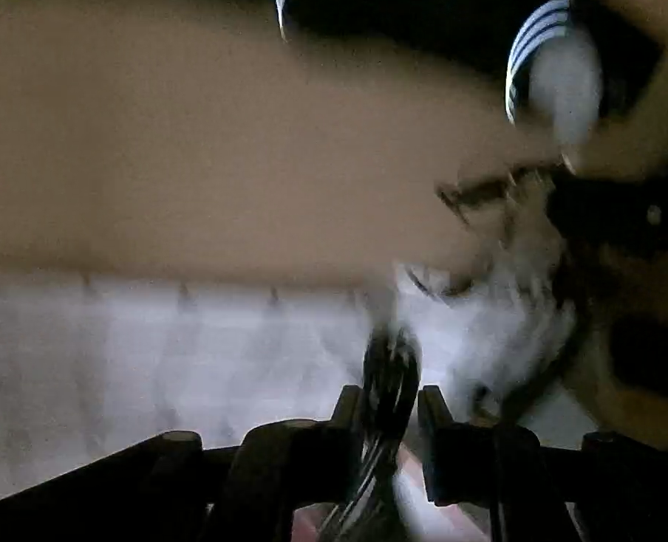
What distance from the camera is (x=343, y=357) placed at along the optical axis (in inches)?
14.20

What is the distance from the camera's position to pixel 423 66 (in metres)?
0.27

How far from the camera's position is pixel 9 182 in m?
0.21

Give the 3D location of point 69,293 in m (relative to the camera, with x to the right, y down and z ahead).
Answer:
(-0.127, 0.011, 0.244)

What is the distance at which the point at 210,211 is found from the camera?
27.3cm

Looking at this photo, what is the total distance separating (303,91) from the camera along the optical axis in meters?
0.26

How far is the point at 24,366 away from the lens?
0.862 feet

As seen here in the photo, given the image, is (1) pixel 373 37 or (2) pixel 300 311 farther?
(2) pixel 300 311

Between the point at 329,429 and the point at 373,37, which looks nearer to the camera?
the point at 329,429

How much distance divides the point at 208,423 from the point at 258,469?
281 mm

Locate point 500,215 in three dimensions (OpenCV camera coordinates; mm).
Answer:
(115, -39, 370)

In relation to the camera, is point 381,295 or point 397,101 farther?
point 381,295

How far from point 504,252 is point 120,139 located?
0.27 m

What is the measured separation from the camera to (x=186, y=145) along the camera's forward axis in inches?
9.65

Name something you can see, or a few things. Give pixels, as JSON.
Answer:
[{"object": "furry brown-and-black striped tail keychain", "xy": [631, 347]}, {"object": "coiled black cable", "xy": [387, 369]}]

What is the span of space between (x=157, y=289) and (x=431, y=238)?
184 millimetres

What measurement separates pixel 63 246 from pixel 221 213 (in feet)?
0.27

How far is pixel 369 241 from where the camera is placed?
1.117ft
